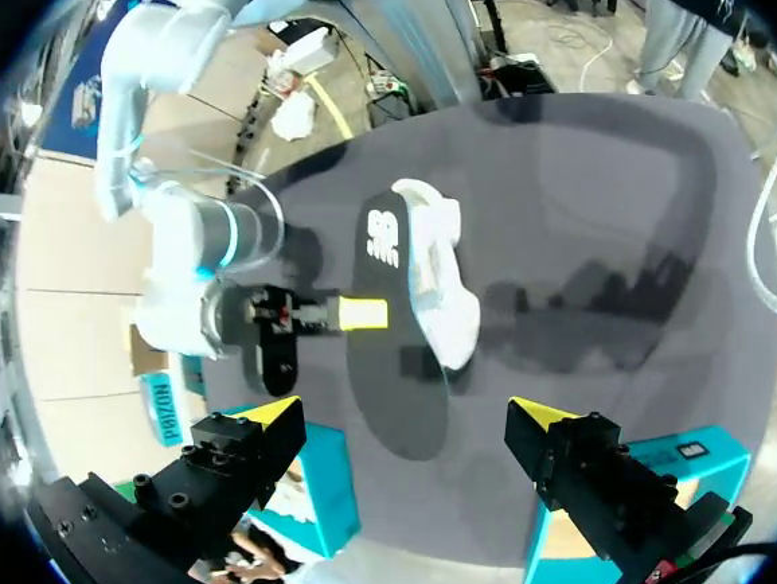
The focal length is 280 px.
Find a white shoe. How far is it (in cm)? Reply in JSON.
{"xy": [445, 308], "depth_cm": 39.1}
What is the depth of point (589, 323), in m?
0.373
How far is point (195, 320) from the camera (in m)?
0.252
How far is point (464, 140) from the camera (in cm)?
46.5
